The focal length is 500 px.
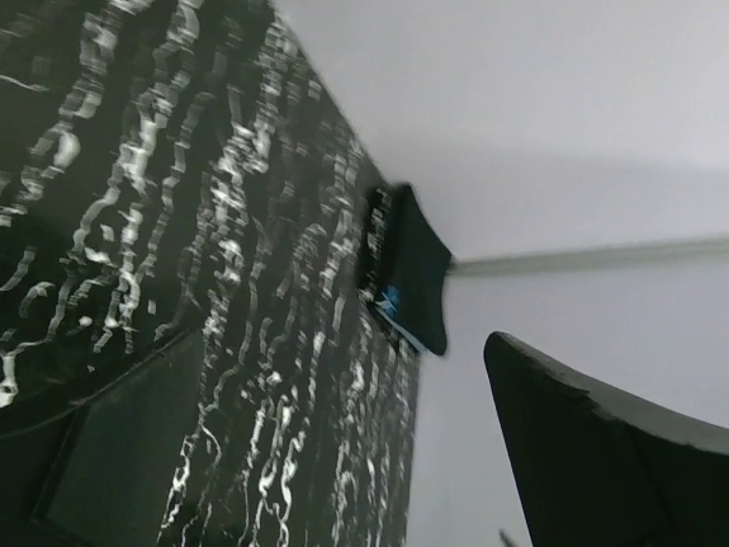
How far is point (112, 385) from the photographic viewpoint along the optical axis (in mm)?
96

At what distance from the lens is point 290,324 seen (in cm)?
57.5

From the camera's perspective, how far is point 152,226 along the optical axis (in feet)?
1.325

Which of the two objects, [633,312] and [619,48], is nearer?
[619,48]

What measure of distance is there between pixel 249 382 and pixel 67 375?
0.638ft

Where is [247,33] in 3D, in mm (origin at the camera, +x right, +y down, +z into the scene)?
(-129, -265, 543)

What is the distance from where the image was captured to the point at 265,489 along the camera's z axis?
0.507m

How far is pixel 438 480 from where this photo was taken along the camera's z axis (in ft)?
2.955

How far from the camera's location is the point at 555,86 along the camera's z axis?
2.161ft

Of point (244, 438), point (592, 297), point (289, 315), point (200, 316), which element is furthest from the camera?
point (592, 297)

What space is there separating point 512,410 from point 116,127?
372mm

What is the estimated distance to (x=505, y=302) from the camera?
102.7cm

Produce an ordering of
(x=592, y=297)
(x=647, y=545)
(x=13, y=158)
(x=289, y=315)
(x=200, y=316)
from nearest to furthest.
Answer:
(x=647, y=545), (x=13, y=158), (x=200, y=316), (x=289, y=315), (x=592, y=297)

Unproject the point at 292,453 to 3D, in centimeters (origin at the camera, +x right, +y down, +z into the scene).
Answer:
(-8.2, 20.5, 55.7)

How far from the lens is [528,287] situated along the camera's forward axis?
40.33 inches

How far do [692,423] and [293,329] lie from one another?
0.515 meters

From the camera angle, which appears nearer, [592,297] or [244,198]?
[244,198]

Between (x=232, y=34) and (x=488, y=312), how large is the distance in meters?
0.728

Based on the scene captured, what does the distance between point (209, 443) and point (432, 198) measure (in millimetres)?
613

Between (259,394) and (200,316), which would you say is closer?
(200,316)

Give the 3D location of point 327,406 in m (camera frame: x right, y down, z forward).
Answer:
(-0.048, 0.172, 0.636)

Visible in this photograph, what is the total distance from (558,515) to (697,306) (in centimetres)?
96.2

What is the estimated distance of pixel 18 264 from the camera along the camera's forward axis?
0.995 ft
